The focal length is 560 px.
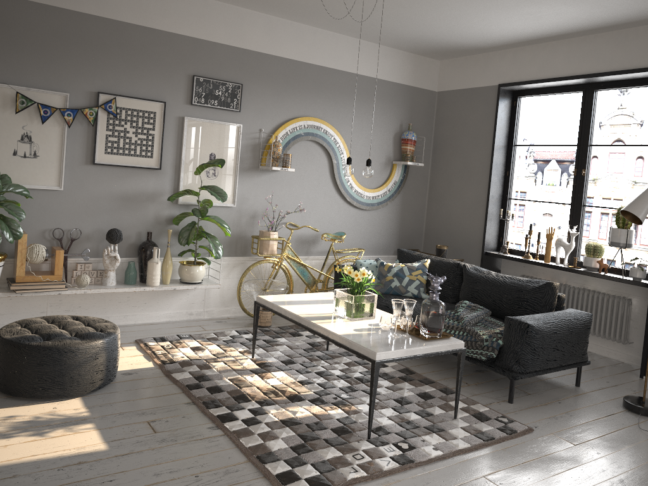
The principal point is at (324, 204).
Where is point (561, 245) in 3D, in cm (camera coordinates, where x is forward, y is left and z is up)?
(548, -232, -40)

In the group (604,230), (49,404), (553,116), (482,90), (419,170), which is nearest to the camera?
(49,404)

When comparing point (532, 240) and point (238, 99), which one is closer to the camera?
point (238, 99)

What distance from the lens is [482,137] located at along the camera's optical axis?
6.27 m

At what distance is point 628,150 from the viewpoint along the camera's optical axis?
35.6 meters

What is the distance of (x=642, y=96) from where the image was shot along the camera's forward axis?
3503 centimetres

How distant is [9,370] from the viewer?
3.25 meters

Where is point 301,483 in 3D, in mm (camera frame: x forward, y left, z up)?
(2638, 106, -1315)

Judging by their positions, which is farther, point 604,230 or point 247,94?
point 604,230

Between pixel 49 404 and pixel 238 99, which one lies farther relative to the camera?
pixel 238 99

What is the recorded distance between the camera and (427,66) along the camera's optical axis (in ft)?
22.2

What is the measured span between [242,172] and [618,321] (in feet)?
12.4

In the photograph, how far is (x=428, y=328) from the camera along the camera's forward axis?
136 inches

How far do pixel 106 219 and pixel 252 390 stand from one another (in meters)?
2.13

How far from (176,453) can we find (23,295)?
2.17 metres

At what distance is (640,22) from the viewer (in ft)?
15.7

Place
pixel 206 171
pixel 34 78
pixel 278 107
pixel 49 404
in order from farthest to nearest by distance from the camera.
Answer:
pixel 278 107
pixel 206 171
pixel 34 78
pixel 49 404

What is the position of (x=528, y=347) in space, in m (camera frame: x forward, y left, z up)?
(3.84, -1.40, -0.98)

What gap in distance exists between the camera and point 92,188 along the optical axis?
4.74 meters

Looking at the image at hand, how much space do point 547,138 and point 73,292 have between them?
40.7 m

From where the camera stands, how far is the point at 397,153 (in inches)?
260

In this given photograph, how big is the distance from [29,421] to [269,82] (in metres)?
3.65

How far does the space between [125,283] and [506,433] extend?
3.22 m
